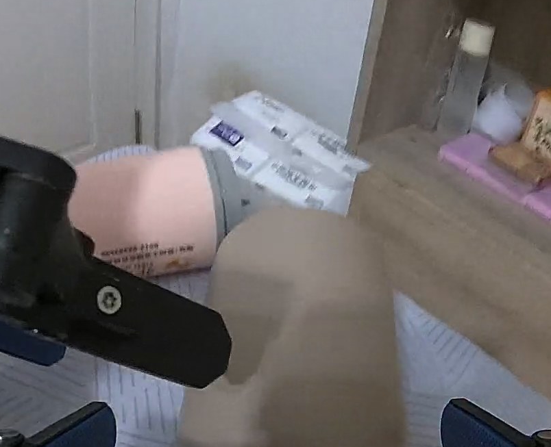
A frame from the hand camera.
1. Depth reading at the point at <497, 83> in mm? Format: JSON
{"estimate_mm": 644}
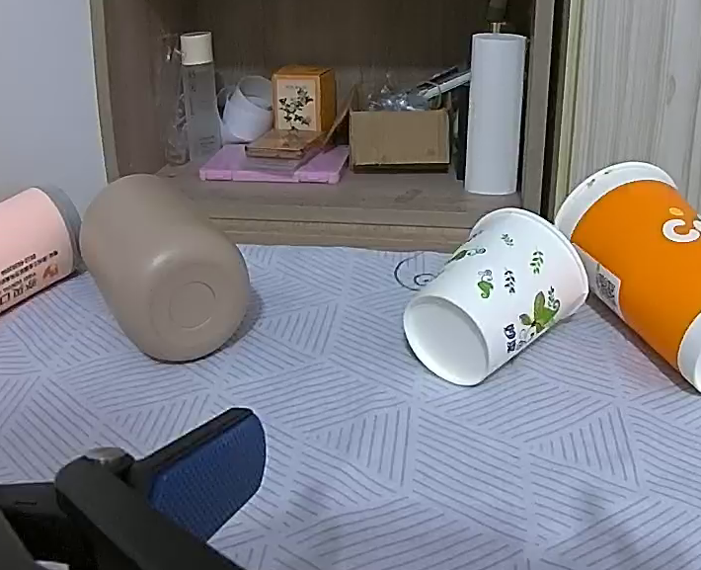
2. Depth reading at the point at <202, 355> in mm? Format: JSON
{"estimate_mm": 385}
